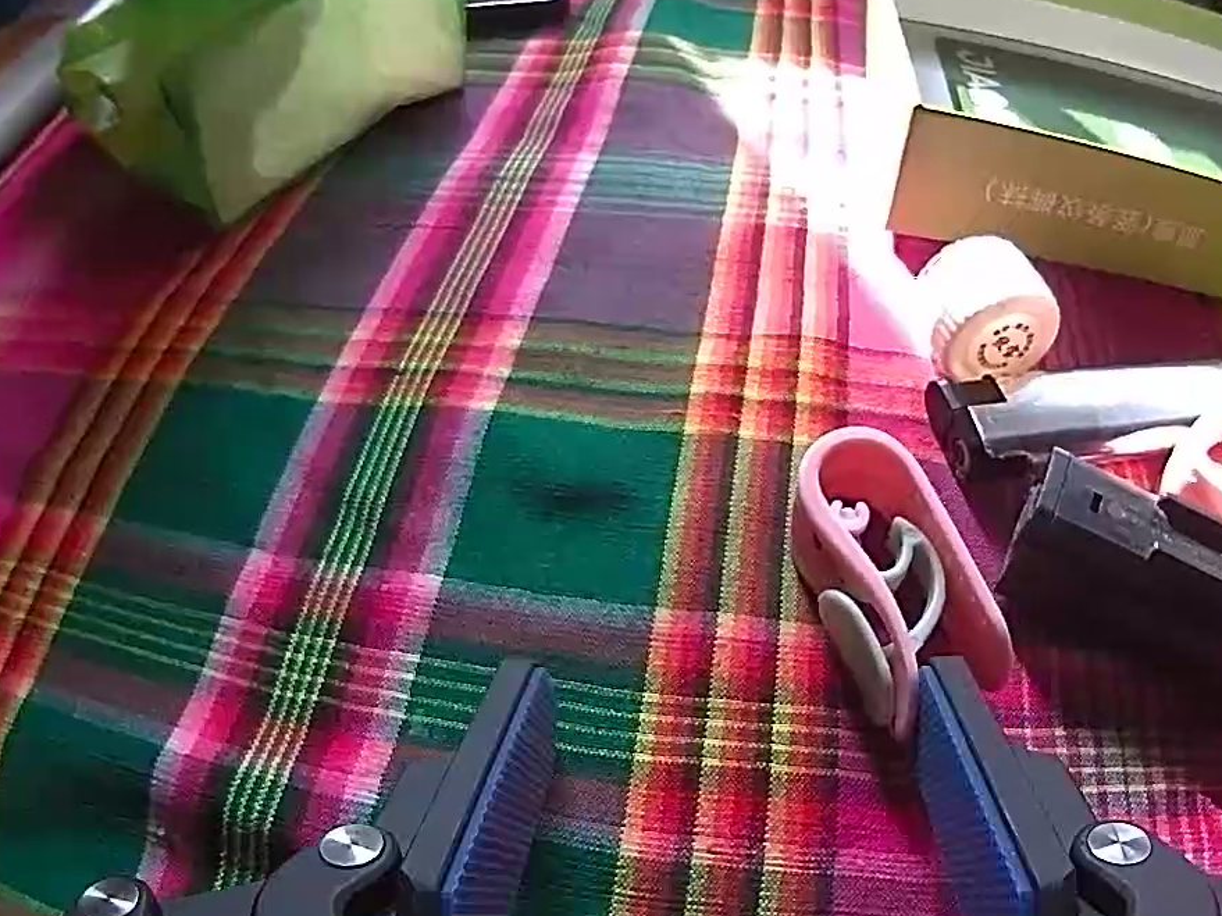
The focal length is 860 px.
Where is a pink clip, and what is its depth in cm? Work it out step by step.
Position in the image: (857, 474)
Edges: (818, 609), (961, 540)
Apparent span = sqrt((961 - 818)**2 + (609 - 540)**2) = 159 px
True span ~ 2.6 cm
Distance from the camera = focal length * true span / apparent span = 860 * 2.6 / 159 = 14.1 cm
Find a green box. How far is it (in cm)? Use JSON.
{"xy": [1080, 117], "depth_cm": 25.0}
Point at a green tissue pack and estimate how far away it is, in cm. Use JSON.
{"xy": [216, 72], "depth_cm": 16.8}
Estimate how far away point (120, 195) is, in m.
0.202
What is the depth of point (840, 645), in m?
0.134
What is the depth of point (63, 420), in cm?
15.2
